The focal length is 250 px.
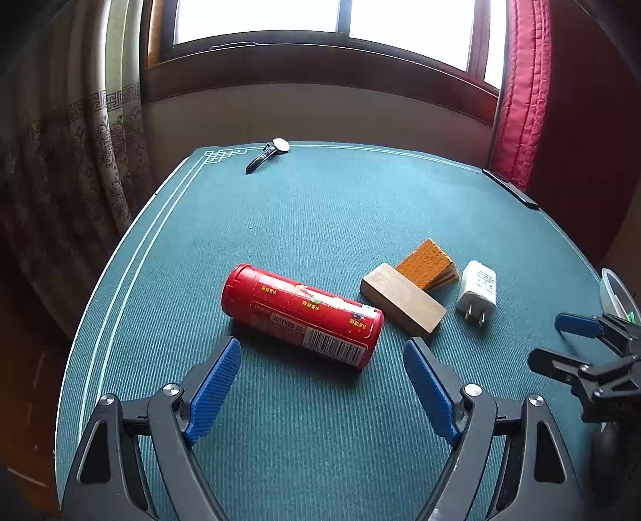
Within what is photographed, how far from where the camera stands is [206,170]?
317 mm

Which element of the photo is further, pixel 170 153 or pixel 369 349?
pixel 170 153

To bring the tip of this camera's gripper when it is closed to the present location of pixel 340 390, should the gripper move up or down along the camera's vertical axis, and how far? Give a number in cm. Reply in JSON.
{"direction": "down", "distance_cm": 3.0}

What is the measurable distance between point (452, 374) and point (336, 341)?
5.9 cm

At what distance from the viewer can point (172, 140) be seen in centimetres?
51.0

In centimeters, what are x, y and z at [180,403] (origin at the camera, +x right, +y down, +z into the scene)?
(-4.7, 4.4, 6.4)

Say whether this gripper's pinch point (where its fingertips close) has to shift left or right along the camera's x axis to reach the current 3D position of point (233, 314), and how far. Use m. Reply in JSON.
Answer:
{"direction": "left", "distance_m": 0.050}

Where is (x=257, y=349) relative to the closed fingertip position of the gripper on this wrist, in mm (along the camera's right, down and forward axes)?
(-37, 11, 6)

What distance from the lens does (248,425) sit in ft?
0.342

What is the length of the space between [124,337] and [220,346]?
0.097 metres

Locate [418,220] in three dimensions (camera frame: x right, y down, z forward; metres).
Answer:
(0.106, -0.056, 0.251)

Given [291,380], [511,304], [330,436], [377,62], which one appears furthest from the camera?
[377,62]

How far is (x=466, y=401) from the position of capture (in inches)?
2.60

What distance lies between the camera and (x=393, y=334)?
150 mm

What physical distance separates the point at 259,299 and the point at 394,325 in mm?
87

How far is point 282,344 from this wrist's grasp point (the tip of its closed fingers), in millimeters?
26

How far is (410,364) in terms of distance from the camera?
0.106 m

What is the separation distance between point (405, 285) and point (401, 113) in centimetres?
59.8

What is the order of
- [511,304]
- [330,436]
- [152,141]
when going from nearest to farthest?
[330,436] < [511,304] < [152,141]

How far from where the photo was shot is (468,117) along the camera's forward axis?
0.542 m

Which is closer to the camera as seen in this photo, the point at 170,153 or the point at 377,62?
the point at 377,62

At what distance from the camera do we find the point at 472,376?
0.420 ft

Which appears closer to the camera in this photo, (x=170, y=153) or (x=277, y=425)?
(x=277, y=425)

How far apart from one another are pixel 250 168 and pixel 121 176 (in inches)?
17.83

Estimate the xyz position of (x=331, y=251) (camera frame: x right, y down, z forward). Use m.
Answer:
(0.008, -0.016, 0.202)

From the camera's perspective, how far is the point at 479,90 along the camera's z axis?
18.83 inches
